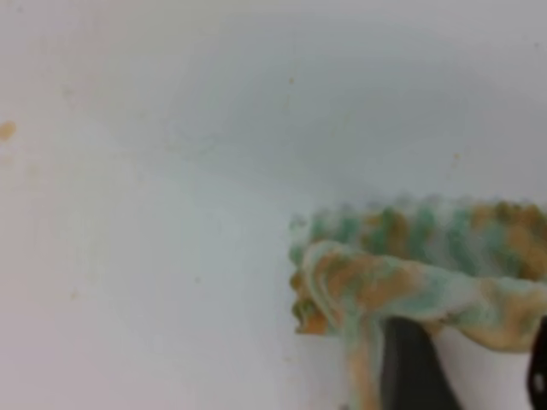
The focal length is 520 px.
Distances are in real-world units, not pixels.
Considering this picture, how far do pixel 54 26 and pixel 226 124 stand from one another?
9.3 cm

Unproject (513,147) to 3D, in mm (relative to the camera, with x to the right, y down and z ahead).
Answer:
(101, -29, 212)

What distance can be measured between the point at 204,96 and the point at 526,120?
0.441ft

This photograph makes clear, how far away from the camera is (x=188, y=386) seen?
0.20 m

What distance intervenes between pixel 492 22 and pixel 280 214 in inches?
4.92

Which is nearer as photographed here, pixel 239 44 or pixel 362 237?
pixel 362 237

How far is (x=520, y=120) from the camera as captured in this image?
0.705 ft

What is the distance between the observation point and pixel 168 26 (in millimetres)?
237

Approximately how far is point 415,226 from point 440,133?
0.05 metres

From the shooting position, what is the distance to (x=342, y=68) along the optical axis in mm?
226

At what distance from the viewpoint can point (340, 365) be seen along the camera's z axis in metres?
0.20

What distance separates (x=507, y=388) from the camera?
7.44 inches

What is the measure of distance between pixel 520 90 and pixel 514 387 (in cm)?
11.9

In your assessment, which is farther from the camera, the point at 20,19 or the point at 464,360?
the point at 20,19

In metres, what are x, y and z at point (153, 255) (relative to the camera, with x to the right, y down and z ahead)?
(-0.045, 0.014, 0.211)

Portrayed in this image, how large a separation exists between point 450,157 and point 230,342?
0.380 ft

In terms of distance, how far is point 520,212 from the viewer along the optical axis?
195mm

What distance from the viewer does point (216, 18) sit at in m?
0.24

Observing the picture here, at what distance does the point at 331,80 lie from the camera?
22.5 centimetres

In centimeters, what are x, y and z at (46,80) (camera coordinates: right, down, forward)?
(-9.7, -6.2, 23.3)
